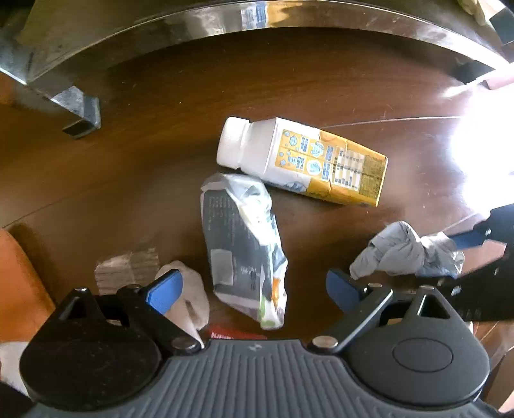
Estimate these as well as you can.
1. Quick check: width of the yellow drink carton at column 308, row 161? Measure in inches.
2 inches
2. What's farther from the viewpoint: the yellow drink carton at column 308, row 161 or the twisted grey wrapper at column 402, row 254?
the twisted grey wrapper
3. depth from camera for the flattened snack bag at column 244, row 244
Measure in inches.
5 inches
